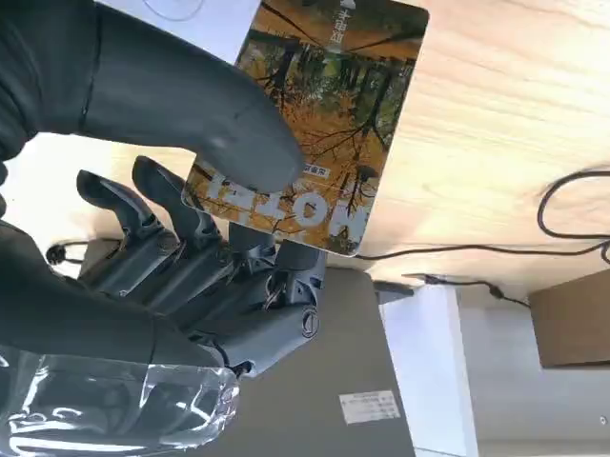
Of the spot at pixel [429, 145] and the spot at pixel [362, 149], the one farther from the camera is the spot at pixel [429, 145].
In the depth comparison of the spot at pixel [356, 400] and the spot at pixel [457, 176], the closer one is the spot at pixel [457, 176].
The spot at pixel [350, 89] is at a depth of 5 inches.
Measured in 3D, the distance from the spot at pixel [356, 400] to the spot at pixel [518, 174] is 11 inches.
